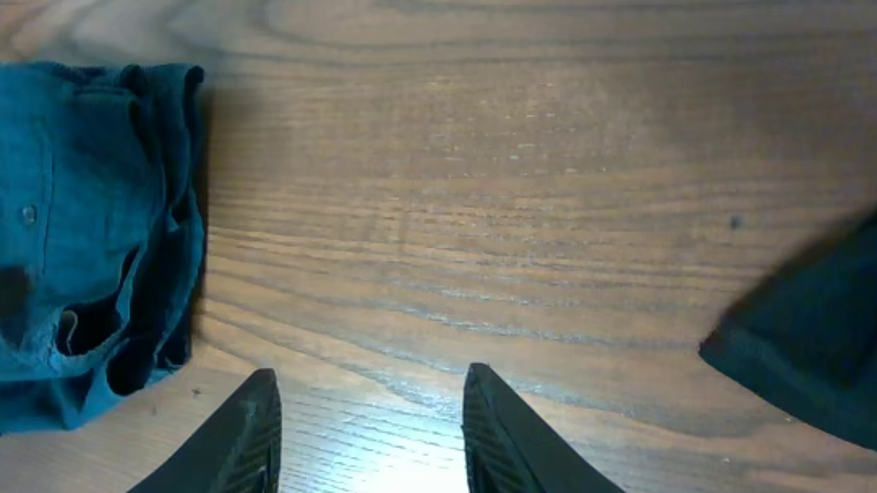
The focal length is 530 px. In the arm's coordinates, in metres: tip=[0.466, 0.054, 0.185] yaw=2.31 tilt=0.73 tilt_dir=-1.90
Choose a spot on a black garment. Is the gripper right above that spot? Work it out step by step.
Black garment: at (811, 351)
Where the gripper would land: (518, 352)
Error right in the image ≈ 0.118 m
Error up in the image ≈ 0.005 m
Image right, in the arm's axes = (cos(yaw), sin(yaw)) = (cos(2.31), sin(2.31)) = (-0.674, 0.739)
Image up, in the arm's axes = (-sin(yaw), cos(yaw)) = (-0.739, -0.674)
Move = error right × image right + error up × image up = 0.118 × (-0.674, 0.739) + 0.005 × (-0.739, -0.674) = (-0.083, 0.084) m
Target = tip + move = (0.466, 0.054) + (-0.083, 0.084) = (0.383, 0.138) m
Length of the move = √((-0.083)² + 0.084²) = 0.118 m
Lined up (within 0.02 m)? 0.118 ≥ 0.02, so no
